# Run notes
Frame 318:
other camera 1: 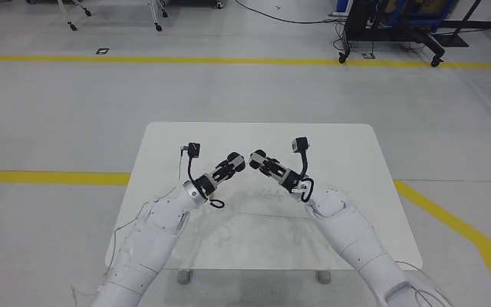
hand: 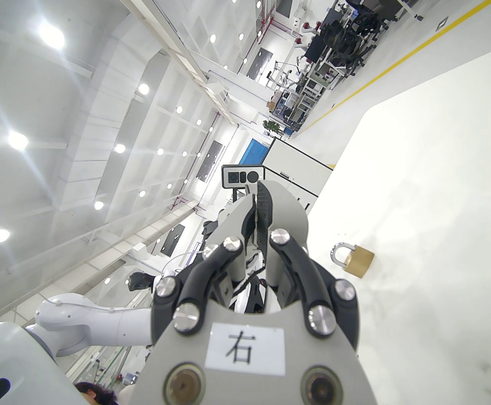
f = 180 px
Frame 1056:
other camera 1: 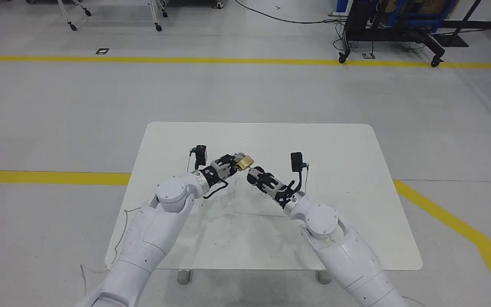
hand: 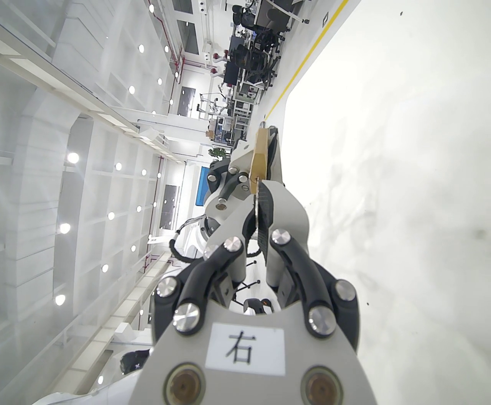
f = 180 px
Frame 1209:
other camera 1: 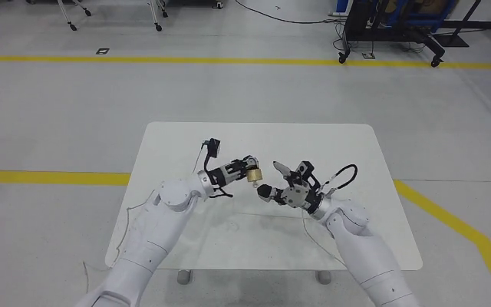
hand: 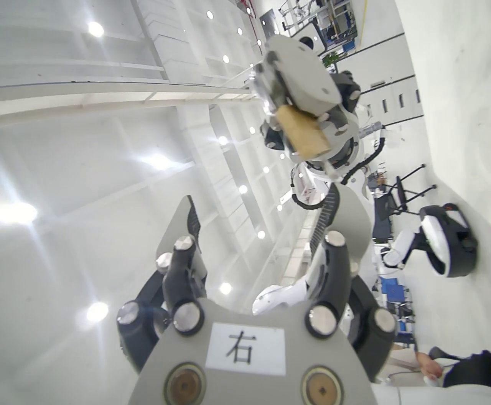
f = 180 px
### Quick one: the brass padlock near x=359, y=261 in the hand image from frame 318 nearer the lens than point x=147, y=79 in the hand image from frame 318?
Yes.

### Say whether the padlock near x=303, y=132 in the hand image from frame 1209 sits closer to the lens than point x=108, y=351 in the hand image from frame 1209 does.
Yes.

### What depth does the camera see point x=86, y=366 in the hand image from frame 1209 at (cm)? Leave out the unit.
200

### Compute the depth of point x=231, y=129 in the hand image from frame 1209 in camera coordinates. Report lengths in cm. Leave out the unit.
468

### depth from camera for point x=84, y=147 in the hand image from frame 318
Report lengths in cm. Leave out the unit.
287

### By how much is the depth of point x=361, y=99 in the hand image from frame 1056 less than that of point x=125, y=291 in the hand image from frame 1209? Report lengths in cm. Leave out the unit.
234

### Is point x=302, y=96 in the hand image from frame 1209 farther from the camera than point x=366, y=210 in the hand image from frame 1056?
No.

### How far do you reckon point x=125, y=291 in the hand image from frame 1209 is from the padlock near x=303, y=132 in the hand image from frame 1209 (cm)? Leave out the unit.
346

